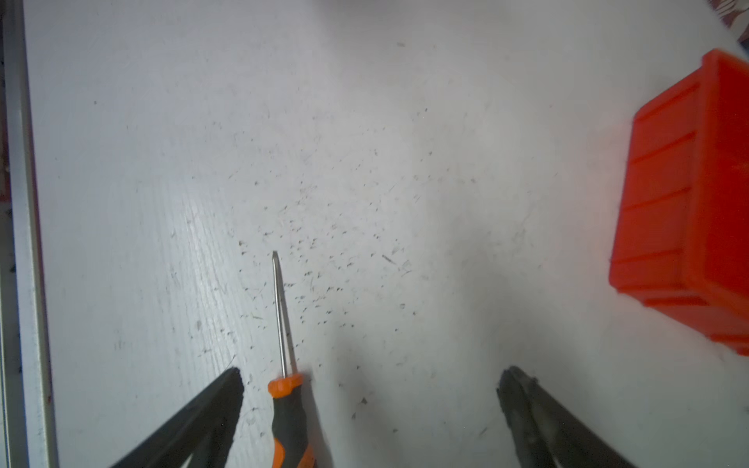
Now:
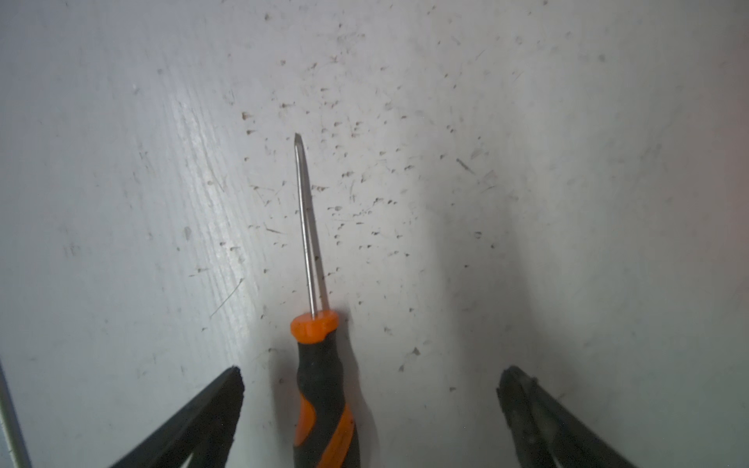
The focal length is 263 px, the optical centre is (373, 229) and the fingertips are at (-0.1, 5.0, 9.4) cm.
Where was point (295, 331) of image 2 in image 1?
[270, 389]
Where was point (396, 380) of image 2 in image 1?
[350, 426]
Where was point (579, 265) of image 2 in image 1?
[480, 320]
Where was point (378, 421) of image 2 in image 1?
[336, 461]
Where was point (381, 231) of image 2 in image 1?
[333, 310]
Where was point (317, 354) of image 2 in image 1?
[286, 405]
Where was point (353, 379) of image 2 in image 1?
[316, 427]
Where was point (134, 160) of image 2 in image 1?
[167, 279]
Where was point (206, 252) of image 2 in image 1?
[210, 338]
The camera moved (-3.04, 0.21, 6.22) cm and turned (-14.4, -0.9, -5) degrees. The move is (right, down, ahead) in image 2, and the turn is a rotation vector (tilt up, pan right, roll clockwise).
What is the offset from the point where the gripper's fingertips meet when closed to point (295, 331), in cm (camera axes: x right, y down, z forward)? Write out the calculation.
In image 1: (270, 389)
Lens distortion: small, but non-square pixels can throw off triangulation
Estimated depth: about 10.3 cm
Right of the camera: about -3.1 cm
Down from the camera: about 3.7 cm
Offset = (right, down, depth) - fingertips = (-3.1, 3.7, 10.3) - (-0.1, 5.0, 9.4) = (-3.0, -1.3, 0.9) cm
Would closing now pinch that exact spot? maybe
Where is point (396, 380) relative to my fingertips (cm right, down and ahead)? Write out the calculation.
In image 1: (350, 426)
Lens distortion: small
Without the rotation = (350, 426) rotated by (14.4, 0.9, 5) degrees = (345, 335)
Disparity in x = 345 - 396 = -51 px
Pixels from centre = 345 - 373 = -28 px
Depth = (focal length * move right - pixels from centre * move ahead) / disparity = (263 * (-3.04) - (-28) * 6.22) / (-51) = (-799.52 - (-174.16)) / (-51) = -625.36 / (-51) = 12.3 cm
Right of the camera: about 1.1 cm
Down from the camera: about 6.6 cm
Offset = (right, down, depth) - fingertips = (1.1, 6.6, 12.3) - (-0.1, 5.0, 9.4) = (1.2, 1.6, 2.9) cm
Would closing now pinch that exact spot? no
